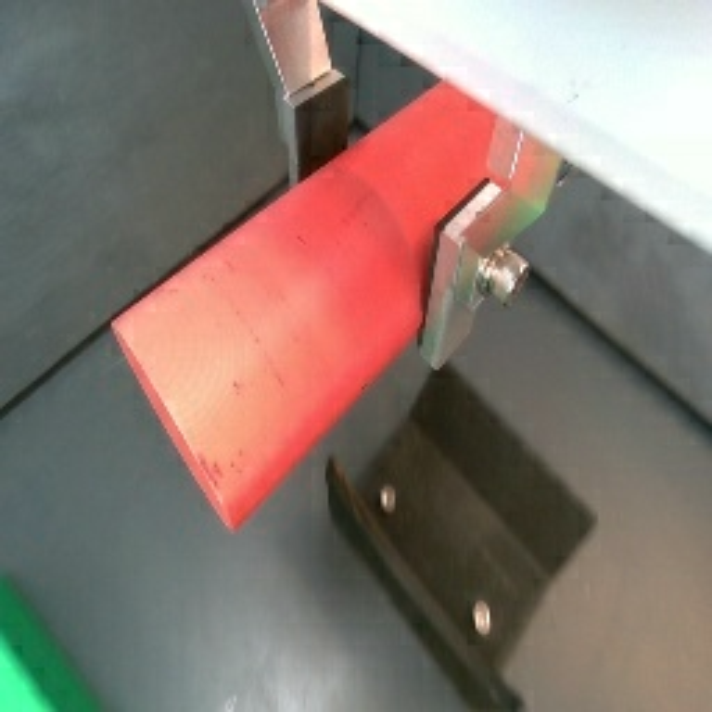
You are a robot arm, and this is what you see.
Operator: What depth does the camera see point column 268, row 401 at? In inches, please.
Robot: 4.3 in.
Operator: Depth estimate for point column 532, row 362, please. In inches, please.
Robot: 13.2 in.
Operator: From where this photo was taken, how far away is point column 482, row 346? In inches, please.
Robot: 13.4 in.
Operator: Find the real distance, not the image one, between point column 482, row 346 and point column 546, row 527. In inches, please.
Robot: 4.5 in.
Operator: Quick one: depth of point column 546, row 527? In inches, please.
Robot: 10.4 in.
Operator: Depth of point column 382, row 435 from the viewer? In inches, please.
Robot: 12.3 in.
